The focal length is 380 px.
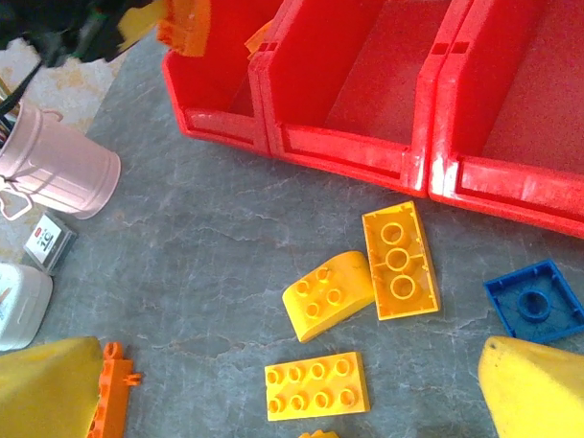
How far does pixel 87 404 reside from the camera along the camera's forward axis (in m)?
0.09

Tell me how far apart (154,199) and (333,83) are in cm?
21.6

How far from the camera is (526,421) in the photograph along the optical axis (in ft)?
0.25

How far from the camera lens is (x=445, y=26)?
18.1 cm

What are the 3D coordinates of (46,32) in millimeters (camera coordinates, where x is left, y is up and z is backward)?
(122, 93, -183)

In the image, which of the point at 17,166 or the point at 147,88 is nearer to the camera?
the point at 17,166

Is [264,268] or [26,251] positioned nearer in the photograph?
[264,268]

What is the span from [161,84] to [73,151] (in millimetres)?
138

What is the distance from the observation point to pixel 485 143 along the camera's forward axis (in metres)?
0.23

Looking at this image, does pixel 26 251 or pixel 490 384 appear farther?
pixel 26 251

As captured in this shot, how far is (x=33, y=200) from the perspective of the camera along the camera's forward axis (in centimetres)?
37.1

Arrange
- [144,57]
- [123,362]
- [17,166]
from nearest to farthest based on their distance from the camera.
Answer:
1. [123,362]
2. [17,166]
3. [144,57]

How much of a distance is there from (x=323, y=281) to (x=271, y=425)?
0.10 meters

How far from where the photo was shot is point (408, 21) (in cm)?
29.4

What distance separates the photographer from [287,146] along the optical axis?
266 mm

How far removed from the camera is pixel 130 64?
533 mm

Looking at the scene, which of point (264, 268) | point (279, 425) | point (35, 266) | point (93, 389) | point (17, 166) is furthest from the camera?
point (35, 266)

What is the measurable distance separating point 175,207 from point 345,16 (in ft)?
0.74

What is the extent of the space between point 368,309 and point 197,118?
8.54 inches

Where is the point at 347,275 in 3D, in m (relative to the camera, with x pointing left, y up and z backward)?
(-0.034, -0.034, -0.229)

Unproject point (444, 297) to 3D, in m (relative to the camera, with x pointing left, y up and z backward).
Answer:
(-0.087, -0.045, -0.213)

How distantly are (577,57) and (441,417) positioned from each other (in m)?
0.22

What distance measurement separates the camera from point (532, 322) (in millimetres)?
179
